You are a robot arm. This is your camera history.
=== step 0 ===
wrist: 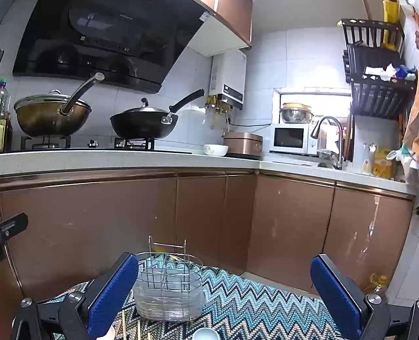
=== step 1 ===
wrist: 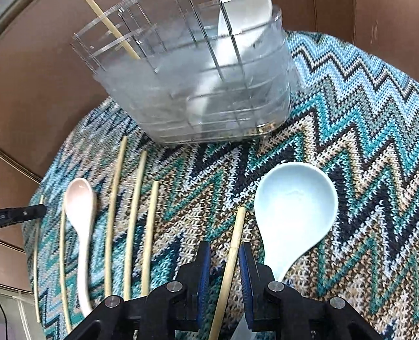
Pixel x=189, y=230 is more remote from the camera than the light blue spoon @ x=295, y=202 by 28 mm.
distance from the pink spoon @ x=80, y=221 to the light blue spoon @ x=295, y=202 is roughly 194 mm
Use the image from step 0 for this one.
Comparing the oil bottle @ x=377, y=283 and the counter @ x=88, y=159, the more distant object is the oil bottle.
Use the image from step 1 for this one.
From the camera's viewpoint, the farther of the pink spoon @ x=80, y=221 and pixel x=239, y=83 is the pink spoon @ x=80, y=221.
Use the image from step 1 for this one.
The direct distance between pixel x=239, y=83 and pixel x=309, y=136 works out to 76 mm.
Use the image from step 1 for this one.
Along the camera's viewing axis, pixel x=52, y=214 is 214 mm out.
